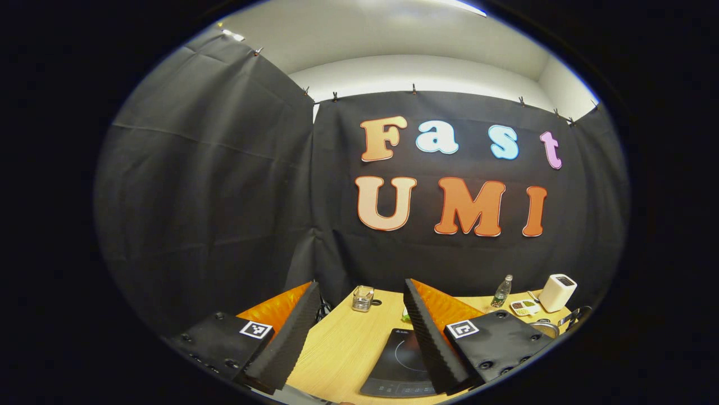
Depth reading at the surface at column 319, row 100? Reply in plain English.
Answer:
The depth is 107.0 cm.
farther from camera: the surface at column 367, row 86 than the surface at column 425, row 115? True or false?
Answer:
true
Can you tell how far the surface at column 383, row 163 is from the camera? Reply in plain English.
Answer:
Roughly 90.3 cm.
How far are the surface at column 319, row 100 and the surface at column 367, row 86 from each other? Reply in plain English.
Answer:
Just about 36.2 cm.
